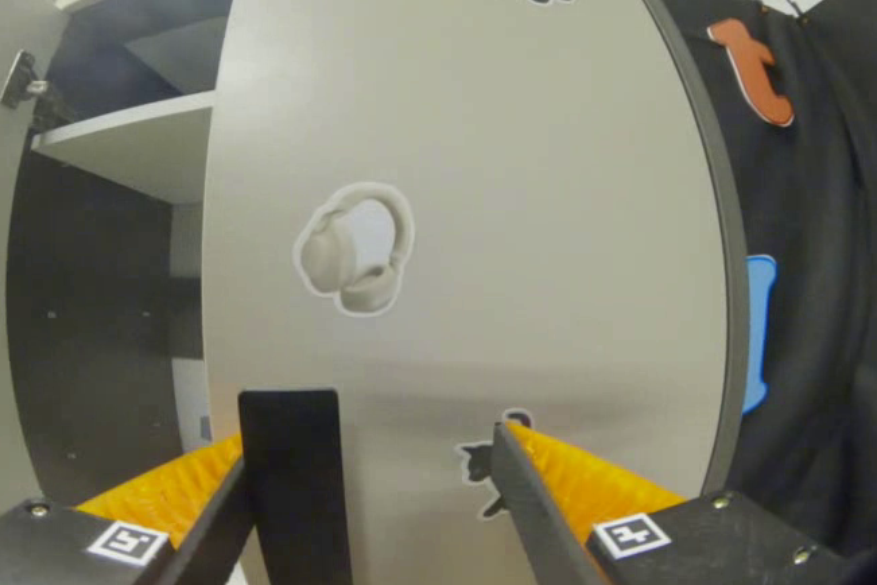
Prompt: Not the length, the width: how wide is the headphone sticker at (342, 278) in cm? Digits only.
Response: 4.6

